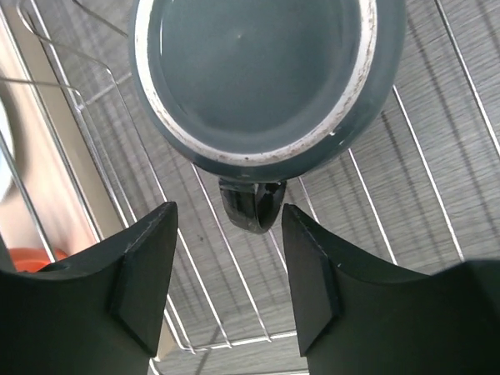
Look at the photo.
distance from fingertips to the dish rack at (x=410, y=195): 11.0 centimetres
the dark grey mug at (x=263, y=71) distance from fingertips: 7.5 centimetres
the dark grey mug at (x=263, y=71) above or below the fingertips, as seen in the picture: above
